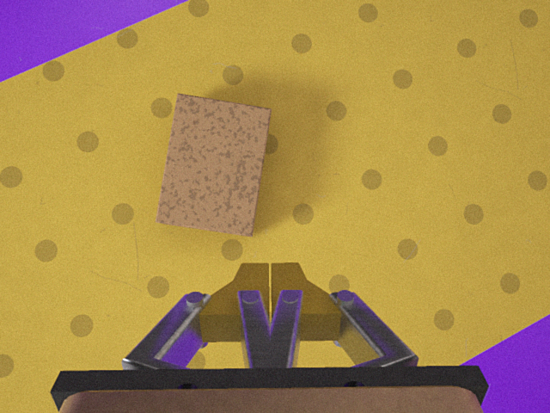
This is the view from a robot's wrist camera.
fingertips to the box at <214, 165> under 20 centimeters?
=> Yep.
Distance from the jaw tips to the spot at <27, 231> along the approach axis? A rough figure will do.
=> 9 centimeters.
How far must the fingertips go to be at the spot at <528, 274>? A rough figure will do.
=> 19 centimeters.
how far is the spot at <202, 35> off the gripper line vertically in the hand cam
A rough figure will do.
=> 5 centimeters up.
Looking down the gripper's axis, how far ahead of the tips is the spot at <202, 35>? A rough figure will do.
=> 16 centimeters.
